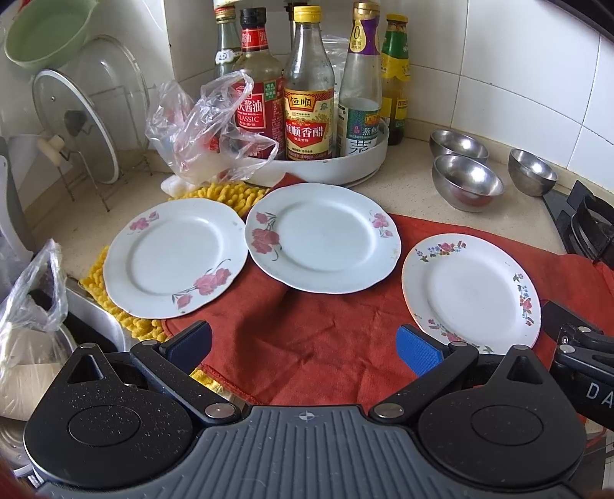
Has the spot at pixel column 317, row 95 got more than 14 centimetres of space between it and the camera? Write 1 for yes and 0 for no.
1
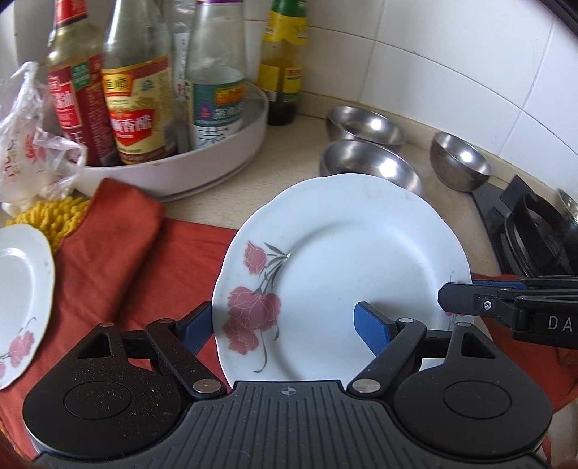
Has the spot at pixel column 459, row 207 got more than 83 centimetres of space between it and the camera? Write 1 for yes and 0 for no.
0
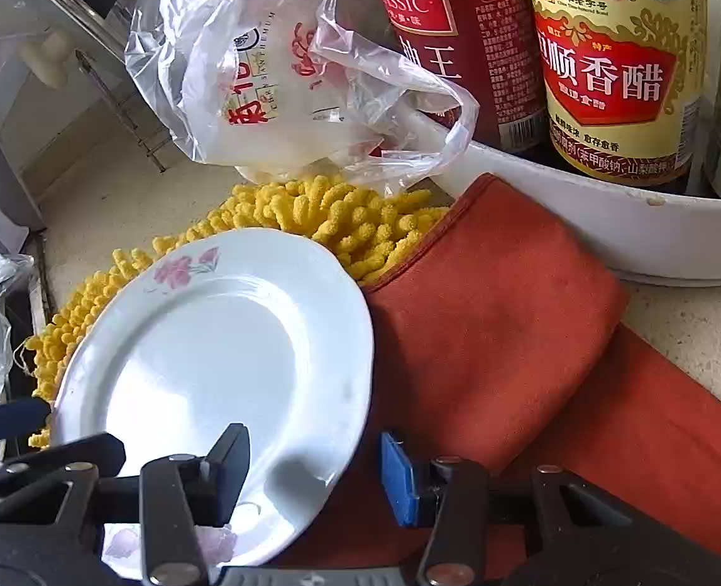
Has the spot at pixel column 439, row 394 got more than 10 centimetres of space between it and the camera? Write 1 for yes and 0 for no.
1
